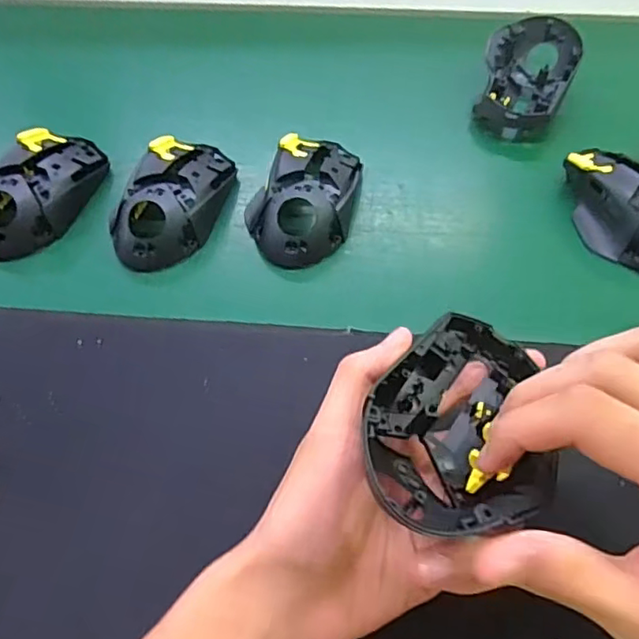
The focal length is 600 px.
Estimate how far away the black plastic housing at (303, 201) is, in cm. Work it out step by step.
Endpoints: (336, 143), (274, 266)
True size ~ 9.8 cm
Size in pixels = sqrt((336 - 274)**2 + (266 - 143)**2) = 138 px
Depth = focal length * true size / size in pixels = 600 * 9.8 / 138 = 42.6 cm
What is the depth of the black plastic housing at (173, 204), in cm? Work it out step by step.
Endpoints: (201, 144), (136, 272)
True size ~ 10.2 cm
Size in pixels = sqrt((201 - 136)**2 + (272 - 144)**2) = 144 px
Depth = focal length * true size / size in pixels = 600 * 10.2 / 144 = 42.5 cm
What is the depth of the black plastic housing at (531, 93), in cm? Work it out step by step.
Endpoints: (543, 15), (512, 141)
True size ~ 10.8 cm
Size in pixels = sqrt((543 - 512)**2 + (141 - 15)**2) = 130 px
Depth = focal length * true size / size in pixels = 600 * 10.8 / 130 = 49.8 cm
